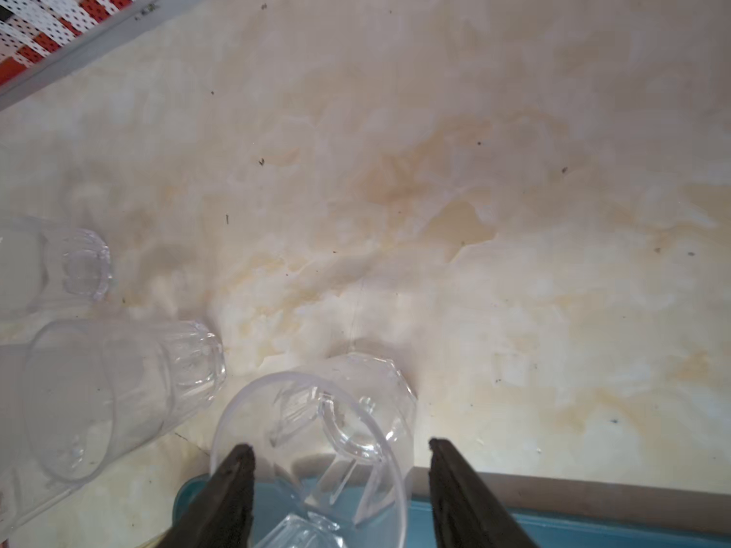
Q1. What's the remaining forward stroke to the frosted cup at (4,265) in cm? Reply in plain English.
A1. 14.3 cm ahead.

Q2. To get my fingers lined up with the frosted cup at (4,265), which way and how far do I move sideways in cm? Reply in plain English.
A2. 23.3 cm left.

